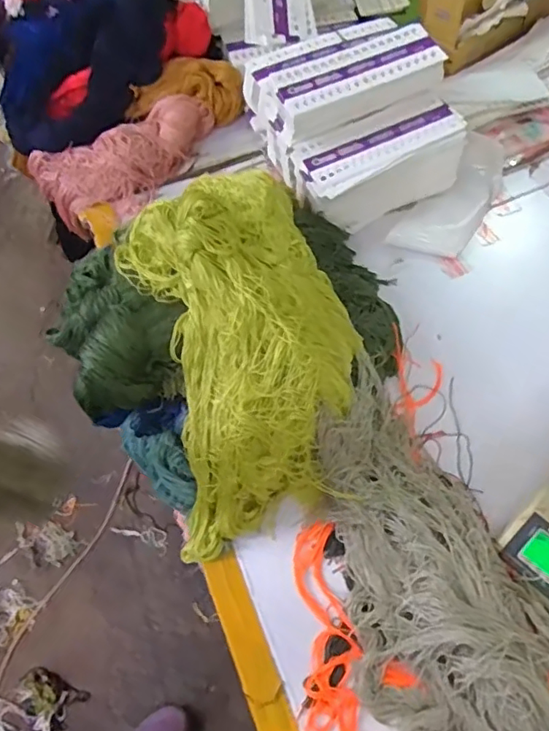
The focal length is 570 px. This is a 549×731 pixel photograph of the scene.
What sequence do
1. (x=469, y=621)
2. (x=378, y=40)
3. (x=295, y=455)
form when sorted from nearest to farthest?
1. (x=469, y=621)
2. (x=295, y=455)
3. (x=378, y=40)

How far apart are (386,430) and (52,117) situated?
0.694m

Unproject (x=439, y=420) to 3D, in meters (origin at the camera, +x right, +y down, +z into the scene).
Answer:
(0.214, 0.072, 0.742)

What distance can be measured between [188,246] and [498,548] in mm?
487

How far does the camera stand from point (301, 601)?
64.9 cm

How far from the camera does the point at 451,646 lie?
22.78 inches

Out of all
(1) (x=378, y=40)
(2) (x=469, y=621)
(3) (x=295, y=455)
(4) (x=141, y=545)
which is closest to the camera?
(2) (x=469, y=621)

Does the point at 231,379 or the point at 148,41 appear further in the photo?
the point at 148,41

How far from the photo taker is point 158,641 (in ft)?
4.042

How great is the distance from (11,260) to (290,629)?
1364mm

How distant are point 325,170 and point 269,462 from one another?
0.427 metres

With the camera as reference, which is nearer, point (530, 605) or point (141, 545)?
point (530, 605)

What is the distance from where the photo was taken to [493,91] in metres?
0.955

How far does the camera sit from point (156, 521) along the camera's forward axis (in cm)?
130.7

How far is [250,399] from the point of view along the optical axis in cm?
62.1

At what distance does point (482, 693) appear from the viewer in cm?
55.9

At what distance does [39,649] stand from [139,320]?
92.5 centimetres

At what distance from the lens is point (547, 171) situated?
94.0cm

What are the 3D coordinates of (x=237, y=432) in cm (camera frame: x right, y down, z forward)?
(-4.0, 7.3, 61.9)

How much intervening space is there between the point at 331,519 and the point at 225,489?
0.427 ft

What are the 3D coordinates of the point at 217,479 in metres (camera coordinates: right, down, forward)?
(-0.065, 0.130, 0.650)

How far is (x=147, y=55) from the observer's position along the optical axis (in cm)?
90.6

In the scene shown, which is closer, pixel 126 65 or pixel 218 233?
pixel 218 233
